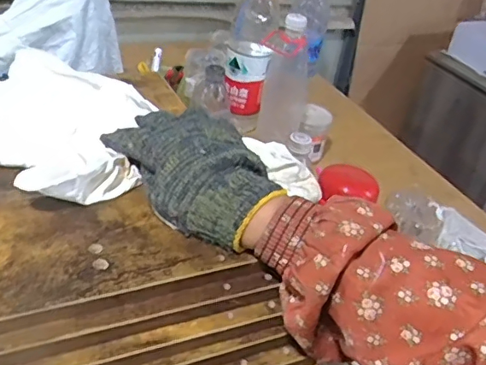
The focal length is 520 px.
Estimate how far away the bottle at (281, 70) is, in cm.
85.9
